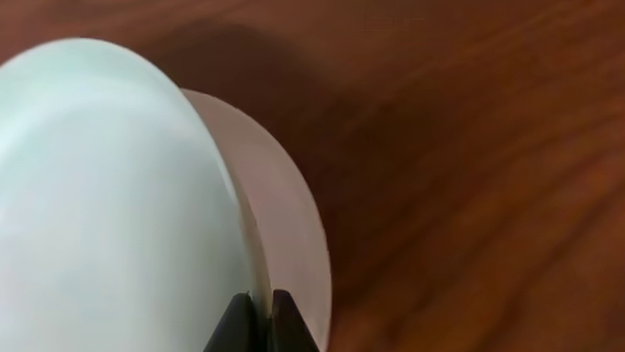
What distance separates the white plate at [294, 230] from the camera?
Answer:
16.2 centimetres
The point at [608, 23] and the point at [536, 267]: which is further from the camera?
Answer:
the point at [608, 23]
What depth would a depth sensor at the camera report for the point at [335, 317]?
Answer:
18.2 centimetres
